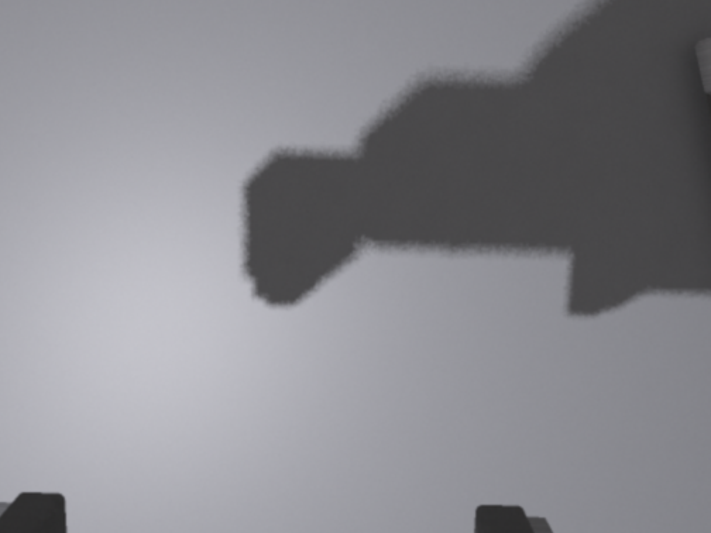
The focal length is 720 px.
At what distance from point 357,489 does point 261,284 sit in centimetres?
6.5

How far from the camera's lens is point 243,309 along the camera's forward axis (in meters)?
0.195

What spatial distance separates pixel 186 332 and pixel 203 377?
1.4 centimetres

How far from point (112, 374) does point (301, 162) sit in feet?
0.261

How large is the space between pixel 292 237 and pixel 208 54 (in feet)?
0.171

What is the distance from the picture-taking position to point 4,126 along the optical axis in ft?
0.607

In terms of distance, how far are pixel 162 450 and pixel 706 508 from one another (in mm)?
153

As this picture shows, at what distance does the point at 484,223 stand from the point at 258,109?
6.6 cm

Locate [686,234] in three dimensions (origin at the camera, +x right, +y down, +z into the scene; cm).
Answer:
(8.6, -0.8, 19.1)

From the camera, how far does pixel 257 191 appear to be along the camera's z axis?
189 millimetres

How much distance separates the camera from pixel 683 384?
199 millimetres

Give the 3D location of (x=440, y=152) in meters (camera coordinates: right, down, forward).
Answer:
(0.022, -0.029, 0.186)

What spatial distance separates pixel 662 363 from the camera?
198mm

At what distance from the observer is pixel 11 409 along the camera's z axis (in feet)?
0.660

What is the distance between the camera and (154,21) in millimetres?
180

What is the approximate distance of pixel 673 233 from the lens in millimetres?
191

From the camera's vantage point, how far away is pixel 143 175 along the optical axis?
18.8 cm

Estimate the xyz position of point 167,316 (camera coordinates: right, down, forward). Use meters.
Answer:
(-0.052, 0.014, 0.196)
